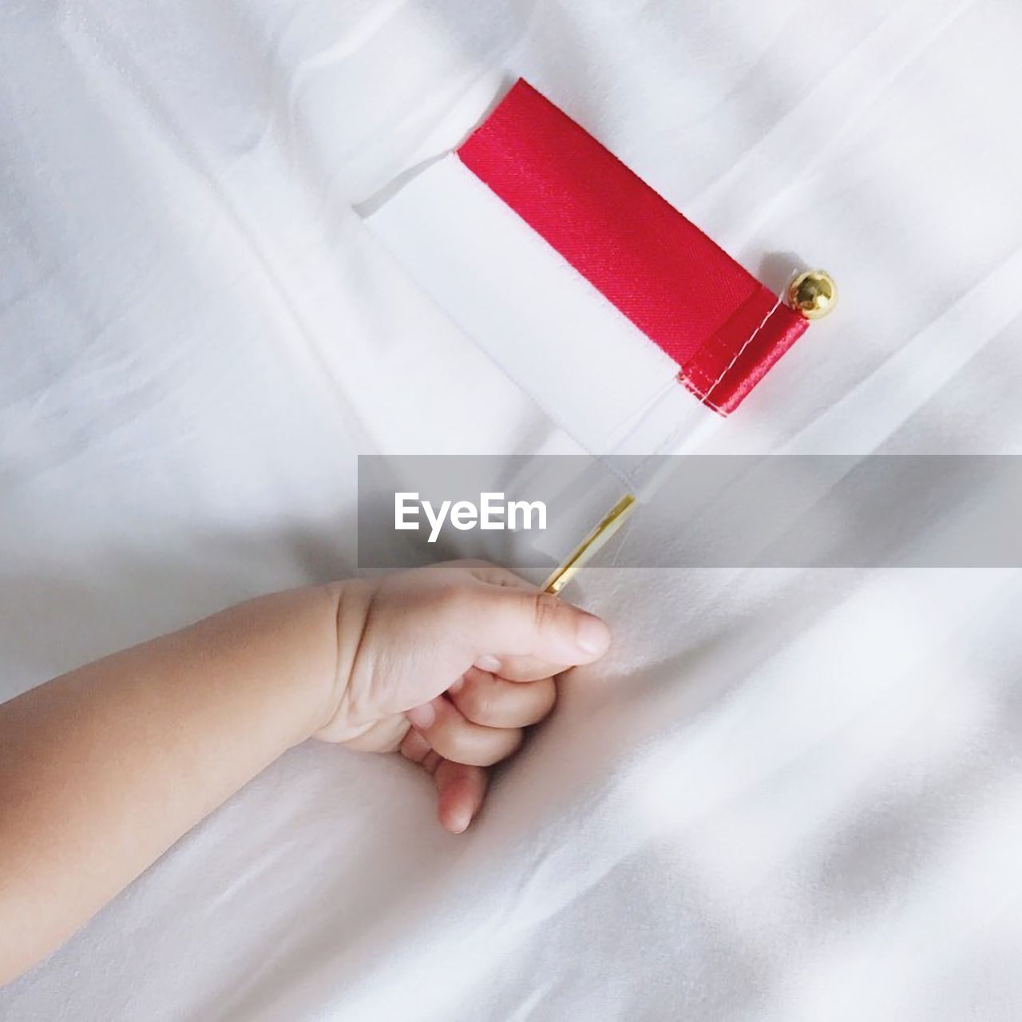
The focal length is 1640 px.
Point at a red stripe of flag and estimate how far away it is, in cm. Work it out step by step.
Position in the image: (632, 248)
Opposite edges: (489, 116), (765, 371)
Span in the image = √((765 − 489)² + (371 − 116)²) = 376 px
Real span ≈ 7.0 cm
Depth = focal length × real span ÷ span in the image = 1640 × 7.0 ÷ 376 = 30.5 cm
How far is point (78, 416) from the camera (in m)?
0.341
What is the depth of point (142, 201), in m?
0.332
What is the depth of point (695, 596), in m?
0.309
